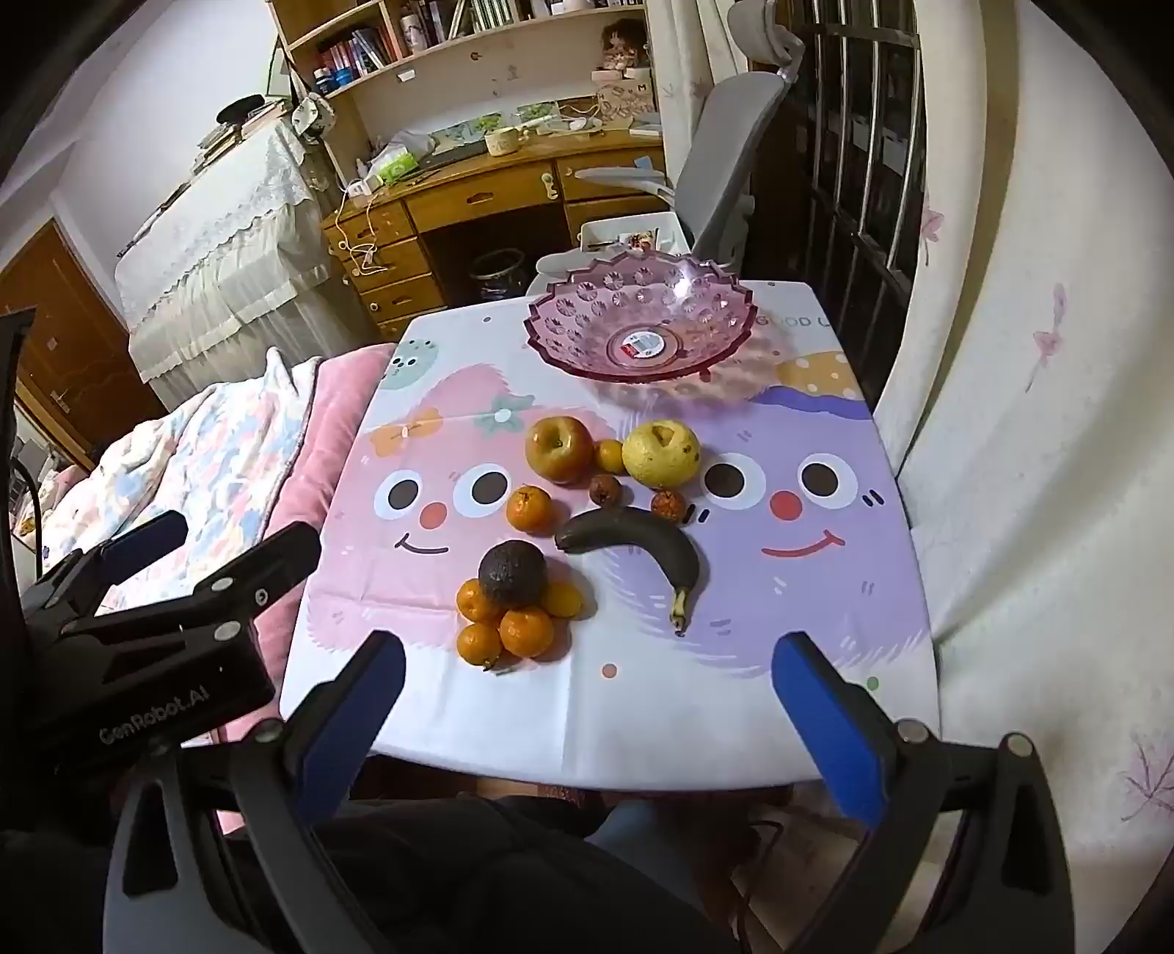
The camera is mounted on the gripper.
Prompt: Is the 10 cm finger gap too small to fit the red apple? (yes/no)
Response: no

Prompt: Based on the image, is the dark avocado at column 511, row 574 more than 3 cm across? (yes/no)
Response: yes

